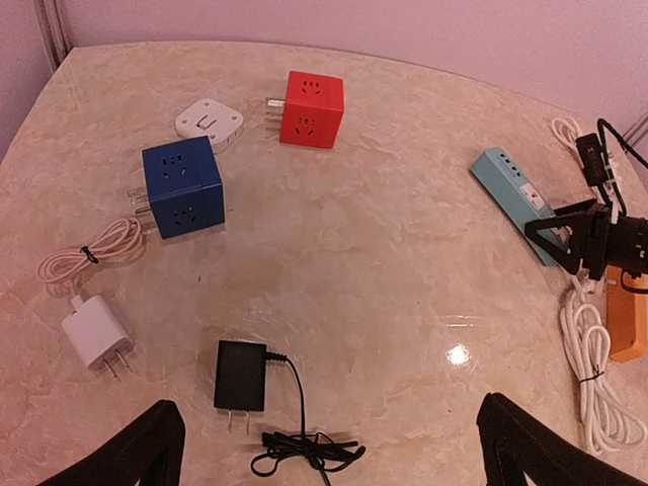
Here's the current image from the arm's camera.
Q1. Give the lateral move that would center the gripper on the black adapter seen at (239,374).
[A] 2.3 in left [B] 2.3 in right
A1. A

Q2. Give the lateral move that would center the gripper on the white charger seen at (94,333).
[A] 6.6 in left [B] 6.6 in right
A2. A

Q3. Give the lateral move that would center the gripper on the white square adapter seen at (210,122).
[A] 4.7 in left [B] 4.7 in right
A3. A

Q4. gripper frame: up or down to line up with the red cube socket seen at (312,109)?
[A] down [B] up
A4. B

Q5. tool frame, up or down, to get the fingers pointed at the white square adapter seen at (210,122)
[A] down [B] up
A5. B

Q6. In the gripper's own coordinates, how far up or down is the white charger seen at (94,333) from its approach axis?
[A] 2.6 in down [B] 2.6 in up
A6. A

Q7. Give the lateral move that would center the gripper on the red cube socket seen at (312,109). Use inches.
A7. 0.5 in left

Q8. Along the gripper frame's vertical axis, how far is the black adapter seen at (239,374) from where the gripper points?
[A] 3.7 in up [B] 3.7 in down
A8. B

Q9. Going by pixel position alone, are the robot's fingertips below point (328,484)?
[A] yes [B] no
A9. B

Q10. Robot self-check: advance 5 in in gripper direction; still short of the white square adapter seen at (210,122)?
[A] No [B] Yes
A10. B

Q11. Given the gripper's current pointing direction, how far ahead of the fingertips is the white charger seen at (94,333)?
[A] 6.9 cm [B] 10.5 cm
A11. B

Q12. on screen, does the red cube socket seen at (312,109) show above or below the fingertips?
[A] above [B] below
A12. A

